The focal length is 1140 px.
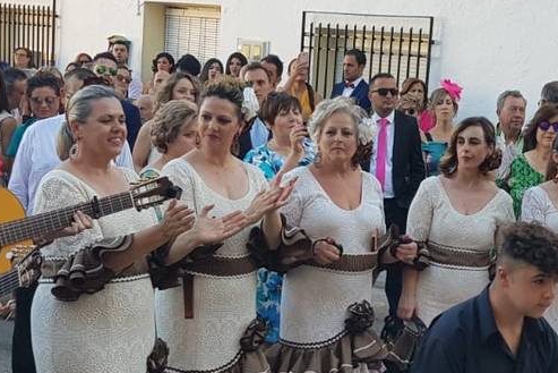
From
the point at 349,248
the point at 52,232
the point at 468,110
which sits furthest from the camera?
the point at 468,110

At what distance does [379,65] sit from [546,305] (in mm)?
10788

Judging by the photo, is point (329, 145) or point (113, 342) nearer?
point (113, 342)

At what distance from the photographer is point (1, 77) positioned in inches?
390

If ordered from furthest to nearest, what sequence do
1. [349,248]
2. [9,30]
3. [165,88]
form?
[9,30] → [165,88] → [349,248]

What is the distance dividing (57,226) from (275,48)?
11647mm

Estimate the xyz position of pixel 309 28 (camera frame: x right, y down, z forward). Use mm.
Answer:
(408, -2131, 15635)

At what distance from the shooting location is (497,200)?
6.17 metres

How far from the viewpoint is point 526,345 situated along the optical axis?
4342 millimetres

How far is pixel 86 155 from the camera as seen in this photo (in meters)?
4.84

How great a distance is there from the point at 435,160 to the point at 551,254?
5.92 metres

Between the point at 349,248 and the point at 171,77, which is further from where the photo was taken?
the point at 171,77

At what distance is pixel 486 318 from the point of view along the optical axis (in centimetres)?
429

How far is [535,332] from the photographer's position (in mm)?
4410

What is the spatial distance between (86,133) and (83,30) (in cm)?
1497

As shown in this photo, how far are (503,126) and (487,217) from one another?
449cm

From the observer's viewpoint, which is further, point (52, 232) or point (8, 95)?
point (8, 95)

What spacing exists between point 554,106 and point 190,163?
326 cm

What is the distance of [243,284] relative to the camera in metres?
5.48

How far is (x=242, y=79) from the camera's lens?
10958 millimetres

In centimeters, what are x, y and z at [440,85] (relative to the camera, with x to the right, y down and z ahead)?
(194, -121, 1393)

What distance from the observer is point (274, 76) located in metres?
11.8

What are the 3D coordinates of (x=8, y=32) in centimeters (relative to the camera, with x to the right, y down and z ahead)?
(-503, -287, 2105)
